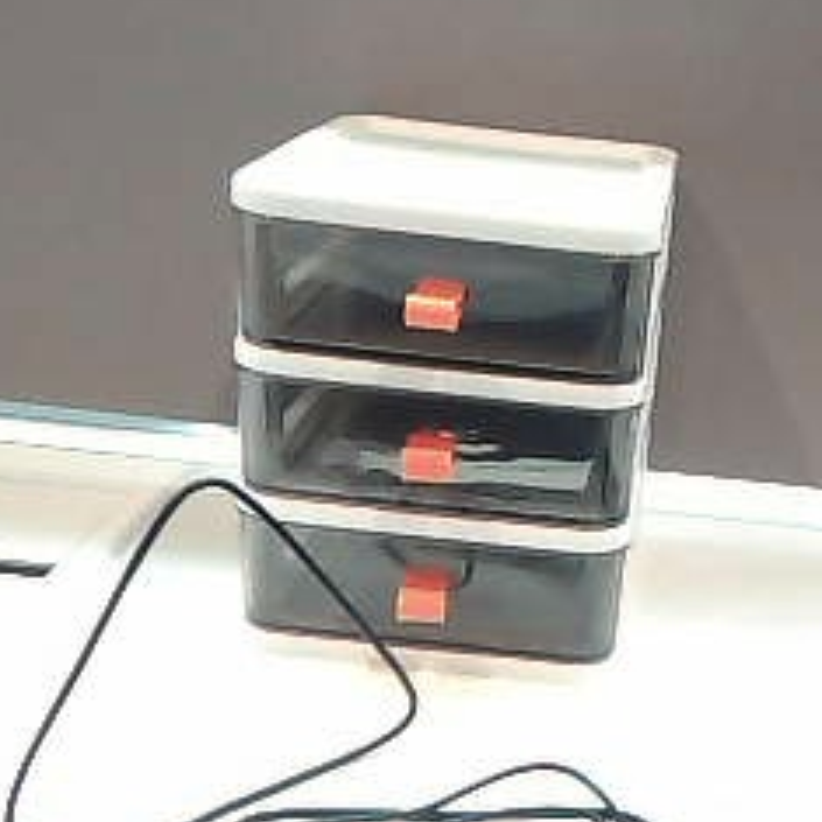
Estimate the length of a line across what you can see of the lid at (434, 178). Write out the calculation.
Physical size ≈ 13.4 cm
Opposite edges: (255, 159), (669, 204)
Size in the image = √((669 - 255)² + (204 - 159)²) = 416 px
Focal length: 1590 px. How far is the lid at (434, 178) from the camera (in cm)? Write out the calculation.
Depth = focal length × physical size / size in the image = 1590 × 13.4 / 416 = 51.2 cm
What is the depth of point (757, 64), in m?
0.61
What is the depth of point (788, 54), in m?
0.60
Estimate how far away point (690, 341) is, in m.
0.66
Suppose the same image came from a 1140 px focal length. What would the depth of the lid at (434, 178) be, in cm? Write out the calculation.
Depth = focal length × physical size / size in the image = 1140 × 13.4 / 416 = 36.7 cm
